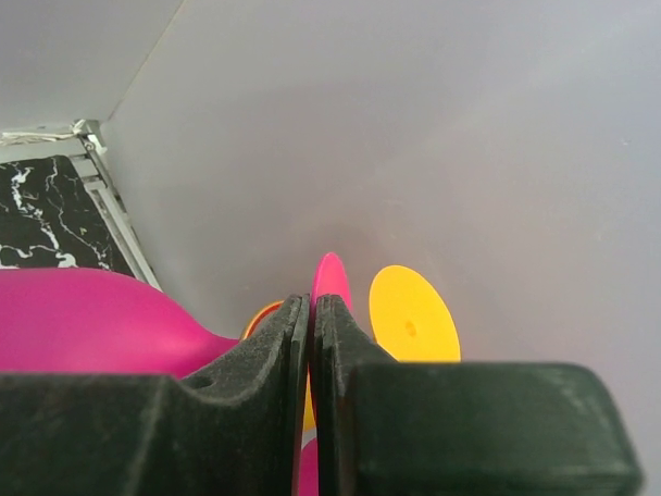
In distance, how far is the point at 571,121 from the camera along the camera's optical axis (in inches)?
9.49

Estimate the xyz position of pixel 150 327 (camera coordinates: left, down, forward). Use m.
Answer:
(0.072, 0.032, 0.170)

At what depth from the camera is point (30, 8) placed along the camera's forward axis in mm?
344

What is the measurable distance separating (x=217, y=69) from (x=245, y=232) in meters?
0.157

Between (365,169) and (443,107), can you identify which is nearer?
(443,107)

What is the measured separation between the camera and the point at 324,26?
1.067 feet

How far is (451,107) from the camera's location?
28.0 centimetres

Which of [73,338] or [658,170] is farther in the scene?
[658,170]

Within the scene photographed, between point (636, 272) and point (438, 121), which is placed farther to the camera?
point (438, 121)

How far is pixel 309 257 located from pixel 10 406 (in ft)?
1.166

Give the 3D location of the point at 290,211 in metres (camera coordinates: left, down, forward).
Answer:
(0.036, -0.033, 0.387)

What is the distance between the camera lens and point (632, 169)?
229mm

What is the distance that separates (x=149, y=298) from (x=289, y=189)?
0.218m

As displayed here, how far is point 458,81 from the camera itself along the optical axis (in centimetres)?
27.4

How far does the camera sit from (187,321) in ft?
0.606

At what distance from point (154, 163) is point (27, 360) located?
1.278 ft

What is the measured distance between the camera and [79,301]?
6.56 inches
